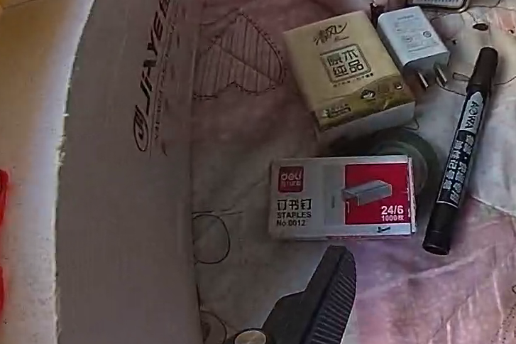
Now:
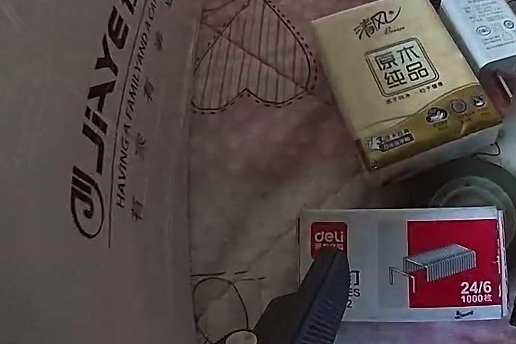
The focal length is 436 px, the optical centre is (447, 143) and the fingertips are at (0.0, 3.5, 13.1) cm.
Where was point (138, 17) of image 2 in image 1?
[167, 22]
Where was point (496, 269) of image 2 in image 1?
[406, 197]
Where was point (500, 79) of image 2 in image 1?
[420, 75]
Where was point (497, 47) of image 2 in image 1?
[417, 50]
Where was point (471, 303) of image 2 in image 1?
[389, 221]
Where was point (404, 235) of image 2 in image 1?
[342, 174]
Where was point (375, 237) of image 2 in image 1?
[322, 176]
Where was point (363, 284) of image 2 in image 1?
[313, 209]
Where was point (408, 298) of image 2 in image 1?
[344, 217]
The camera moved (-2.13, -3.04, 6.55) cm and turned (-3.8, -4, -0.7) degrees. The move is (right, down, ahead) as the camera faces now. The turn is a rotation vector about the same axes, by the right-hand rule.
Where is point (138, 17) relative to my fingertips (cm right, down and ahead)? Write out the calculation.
Match in image 1: (167, 22)
Lens distortion: too large to triangulate
Depth by eye ≈ 11.6 cm
Right of the camera ≈ -10.5 cm
Down from the camera ≈ -4.3 cm
Offset = (right, down, depth) - fingertips = (-10.5, -4.3, 11.6) - (0.0, 3.5, 13.1) = (-10.5, -7.8, -1.5) cm
Between the fingers? no
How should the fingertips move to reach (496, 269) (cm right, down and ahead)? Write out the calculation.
Match in image 1: (406, 197)
Lens distortion: small
Without the rotation = (406, 197) rotated by (3.8, 4, 0.7) degrees = (436, 167)
Shift in y = 167 - 269 = -102 px
Pixels from centre = 167 - 143 = 24 px
Depth = (focal length × move down - pixels from centre × move ahead) / shift = (436 × (-3.04) - 24 × 6.55) / (-102) = (-1325.44 - 157.2) / (-102) = -1482.64 / (-102) = 14.5 cm
Right of the camera = (x - centre x) × depth / focal length = (496 - 447) × 14.5 / 436 = 1.6 cm
Down from the camera = (y - centre y) × depth / focal length = (269 - 143) × 14.5 / 436 = 4.2 cm
Offset = (right, down, depth) - fingertips = (1.6, 4.2, 14.5) - (0.0, 3.5, 13.1) = (1.6, 0.7, 1.4) cm
Between the fingers? maybe
